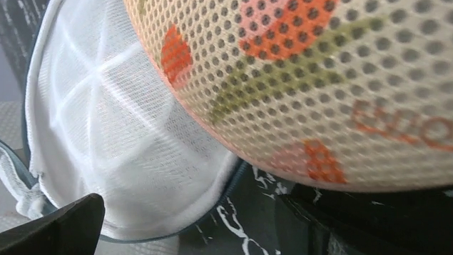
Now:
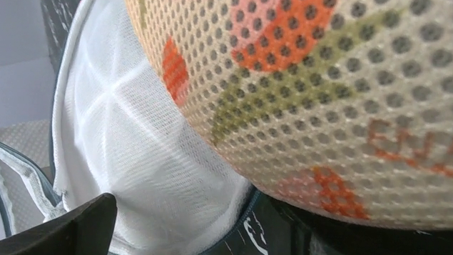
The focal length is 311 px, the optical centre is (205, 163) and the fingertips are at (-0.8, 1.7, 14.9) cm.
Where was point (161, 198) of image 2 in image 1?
[146, 178]
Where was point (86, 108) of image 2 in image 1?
[68, 90]
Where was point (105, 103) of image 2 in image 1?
[90, 85]
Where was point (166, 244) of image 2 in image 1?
[149, 221]
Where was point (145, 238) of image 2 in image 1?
[127, 217]
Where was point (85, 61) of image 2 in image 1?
[66, 43]
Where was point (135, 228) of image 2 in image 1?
[117, 208]
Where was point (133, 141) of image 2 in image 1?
[120, 122]
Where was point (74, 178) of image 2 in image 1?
[50, 160]
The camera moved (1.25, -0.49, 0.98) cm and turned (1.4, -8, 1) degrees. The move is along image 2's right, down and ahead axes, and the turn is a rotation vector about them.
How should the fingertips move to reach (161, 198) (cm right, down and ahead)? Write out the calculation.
In image 1: (146, 178)
Lens distortion: small
Corrected for the turn = (146, 178) rotated by (-1.4, 8, -1) degrees = (190, 186)
Shift in x = 190 - 161 = 29 px
Pixels from centre = 190 - 205 = -15 px
Depth = (focal length * move right - pixels from centre * move ahead) / shift = (311 * 1.25 - (-15) * 0.98) / 29 = (388.75 - (-14.7)) / 29 = 403.45 / 29 = 13.9 cm
Right of the camera = (x - centre x) * depth / focal length = (161 - 205) * 13.9 / 311 = -2.0 cm
Down from the camera = (y - centre y) * depth / focal length = (198 - 163) * 13.9 / 311 = 1.6 cm
Offset = (right, down, depth) - fingertips = (-2.0, 1.6, 13.9) - (-0.8, 1.7, 14.9) = (-1.2, -0.1, -1.0) cm
Between the fingers? yes
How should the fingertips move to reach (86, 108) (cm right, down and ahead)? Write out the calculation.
In image 1: (68, 90)
Lens distortion: small
Corrected for the turn = (68, 90) rotated by (-1.4, 8, -1) degrees = (117, 103)
Shift in x = 117 - 86 = 31 px
Pixels from centre = 117 - 205 = -88 px
Depth = (focal length * move right - pixels from centre * move ahead) / shift = (311 * 1.25 - (-88) * 0.98) / 31 = (388.75 - (-86.24)) / 31 = 474.99 / 31 = 15.3 cm
Right of the camera = (x - centre x) * depth / focal length = (86 - 205) * 15.3 / 311 = -5.9 cm
Down from the camera = (y - centre y) * depth / focal length = (108 - 163) * 15.3 / 311 = -2.7 cm
Offset = (right, down, depth) - fingertips = (-5.9, -2.7, 15.3) - (-0.8, 1.7, 14.9) = (-5.1, -4.4, 0.4) cm
Between the fingers? no
